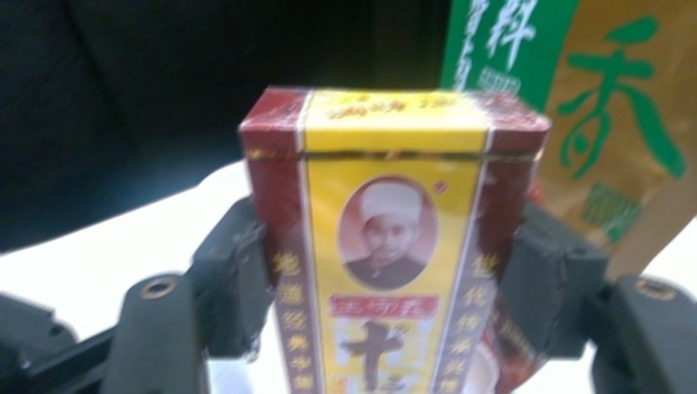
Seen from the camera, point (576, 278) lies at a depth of 2.7 in.
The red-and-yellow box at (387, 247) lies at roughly 3.4 in from the camera.
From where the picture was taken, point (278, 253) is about 3.4 in away.
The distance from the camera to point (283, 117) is 3.0 in.
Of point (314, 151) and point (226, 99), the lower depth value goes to point (314, 151).
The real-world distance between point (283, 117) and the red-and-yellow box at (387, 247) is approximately 1.5 in.
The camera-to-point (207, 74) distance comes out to 40.8 in.
